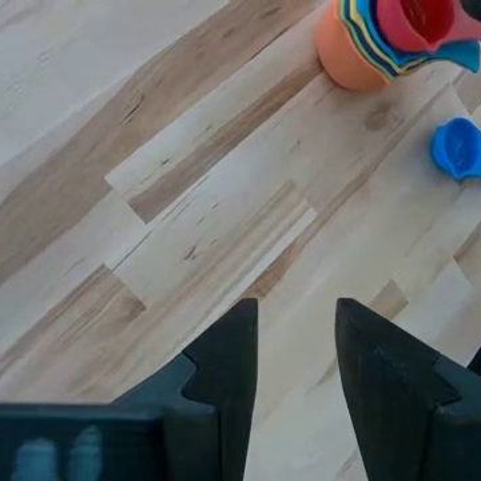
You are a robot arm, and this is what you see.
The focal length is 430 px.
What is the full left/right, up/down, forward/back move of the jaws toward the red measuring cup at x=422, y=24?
right 0.108 metres, up 0.100 metres and forward 0.261 metres

